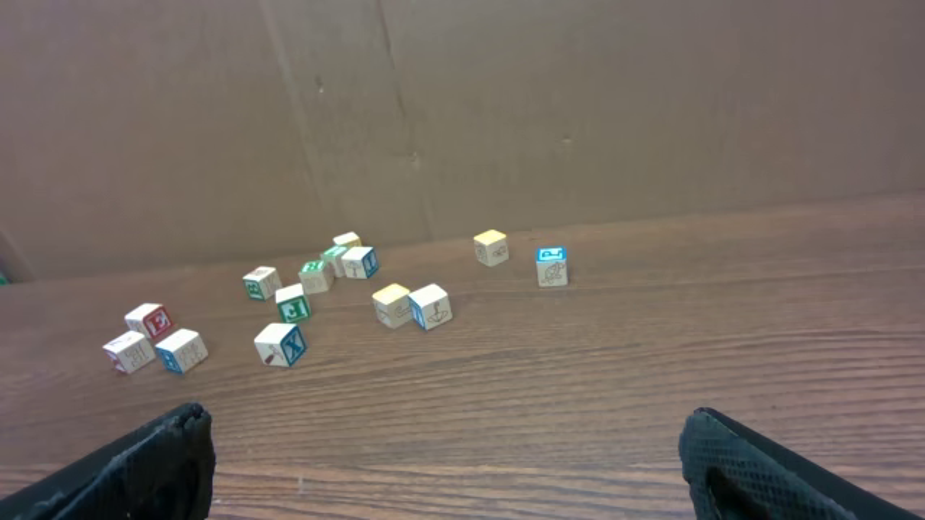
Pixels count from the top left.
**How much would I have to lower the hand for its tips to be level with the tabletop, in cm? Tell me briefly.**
The tips are 18.2 cm up.

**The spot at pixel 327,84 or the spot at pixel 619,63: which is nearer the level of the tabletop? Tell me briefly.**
The spot at pixel 619,63 is lower.

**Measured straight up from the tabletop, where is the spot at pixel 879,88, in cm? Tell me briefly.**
Its height is 12.1 cm.

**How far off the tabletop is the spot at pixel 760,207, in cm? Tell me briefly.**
It's 0.0 cm up.

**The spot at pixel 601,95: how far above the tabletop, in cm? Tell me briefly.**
Its height is 15.8 cm.

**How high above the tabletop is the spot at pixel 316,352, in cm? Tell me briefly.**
Its height is 0.0 cm.

